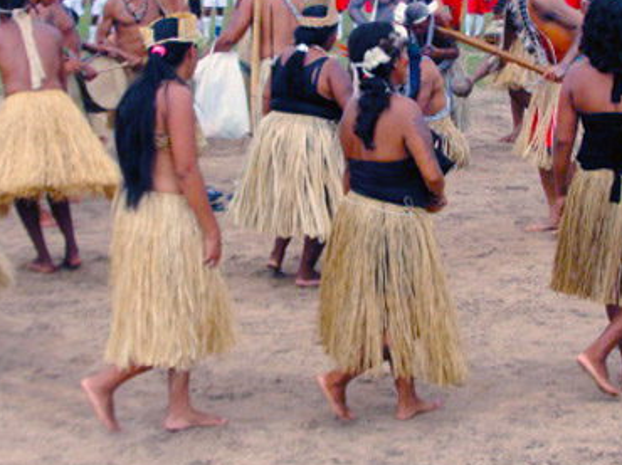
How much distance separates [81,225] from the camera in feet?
26.8

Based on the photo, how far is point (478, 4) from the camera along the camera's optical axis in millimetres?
19841

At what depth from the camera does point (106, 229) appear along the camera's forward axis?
26.4 feet

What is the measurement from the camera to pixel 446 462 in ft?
14.0

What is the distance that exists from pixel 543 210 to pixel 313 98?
2660 mm

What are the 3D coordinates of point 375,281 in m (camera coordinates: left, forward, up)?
(-0.25, 4.42, -0.19)

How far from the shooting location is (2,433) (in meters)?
4.70

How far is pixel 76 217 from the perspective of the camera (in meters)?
8.42

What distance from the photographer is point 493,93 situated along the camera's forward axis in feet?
45.0

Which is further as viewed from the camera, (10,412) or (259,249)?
(259,249)

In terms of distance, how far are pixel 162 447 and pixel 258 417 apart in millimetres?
480

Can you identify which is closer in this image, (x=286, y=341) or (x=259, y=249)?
(x=286, y=341)

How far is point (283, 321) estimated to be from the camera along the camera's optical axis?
19.9ft

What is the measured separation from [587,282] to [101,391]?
2.09m

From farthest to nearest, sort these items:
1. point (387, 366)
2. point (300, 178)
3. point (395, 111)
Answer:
point (300, 178), point (387, 366), point (395, 111)

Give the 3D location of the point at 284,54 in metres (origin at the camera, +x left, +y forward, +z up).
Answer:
(0.15, 6.36, 1.01)

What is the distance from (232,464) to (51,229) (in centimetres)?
415

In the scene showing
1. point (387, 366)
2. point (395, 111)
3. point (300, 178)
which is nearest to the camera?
point (395, 111)

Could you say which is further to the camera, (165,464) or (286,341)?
(286,341)

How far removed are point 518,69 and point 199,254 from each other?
224 inches

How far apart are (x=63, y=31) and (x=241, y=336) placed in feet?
10.6

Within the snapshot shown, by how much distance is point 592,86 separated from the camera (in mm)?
4603

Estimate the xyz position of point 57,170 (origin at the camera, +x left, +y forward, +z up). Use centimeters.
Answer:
(144, 651, 36)
